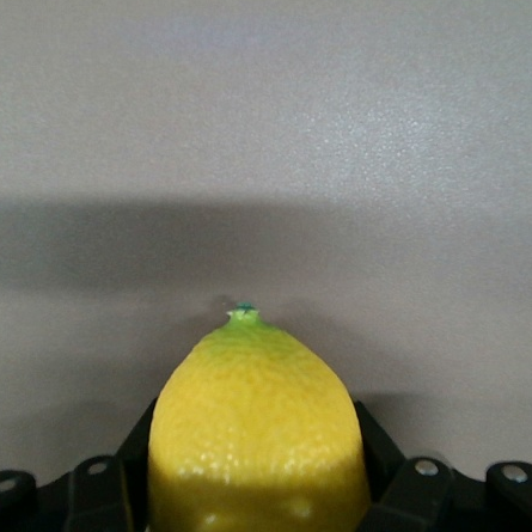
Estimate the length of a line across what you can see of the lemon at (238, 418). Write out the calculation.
Real span ≈ 5.3 cm
Edge pixels: (153, 418), (356, 418)
Apparent span = 356 − 153 = 203 px
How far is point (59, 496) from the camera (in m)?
0.11
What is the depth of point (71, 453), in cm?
15.8
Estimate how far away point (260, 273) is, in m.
0.15
